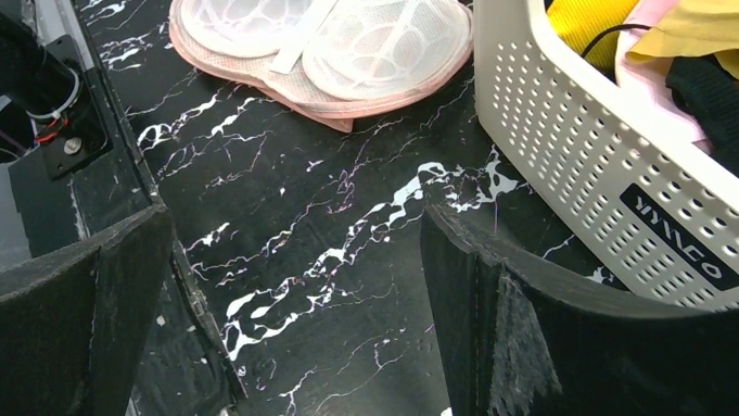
The left/right gap between the gripper fingers and the white perforated plastic basket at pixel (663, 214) measures 0.167 m to the right.
The approach-axis offset between the TCP and the white perforated plastic basket is 0.033 m.
